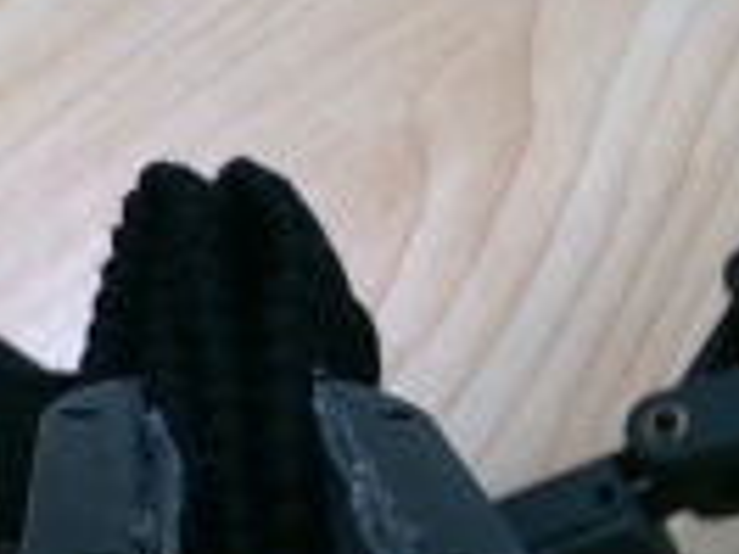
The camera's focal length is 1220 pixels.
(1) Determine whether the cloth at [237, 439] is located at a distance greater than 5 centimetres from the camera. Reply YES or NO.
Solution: YES.
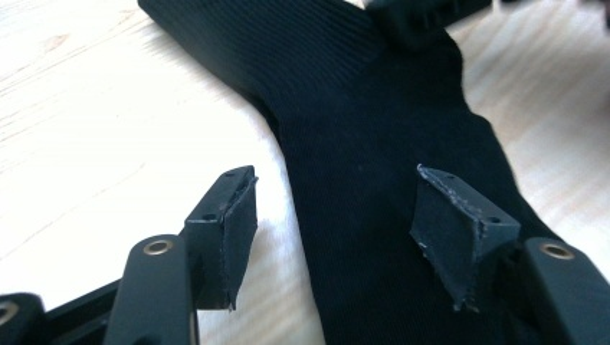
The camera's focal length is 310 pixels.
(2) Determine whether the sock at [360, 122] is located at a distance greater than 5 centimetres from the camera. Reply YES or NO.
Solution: YES.
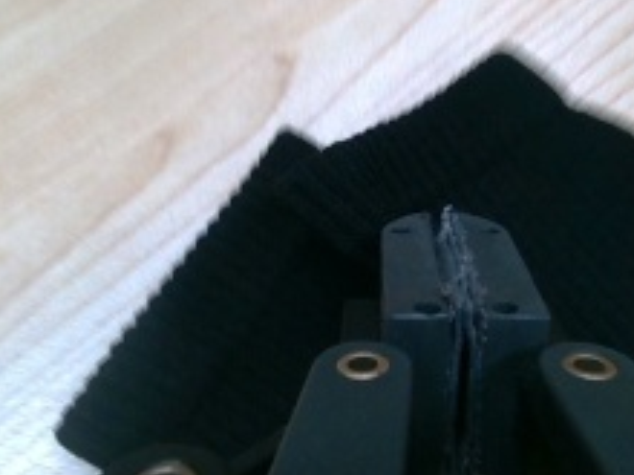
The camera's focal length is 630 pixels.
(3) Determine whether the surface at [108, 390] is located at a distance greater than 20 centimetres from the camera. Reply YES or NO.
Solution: NO.
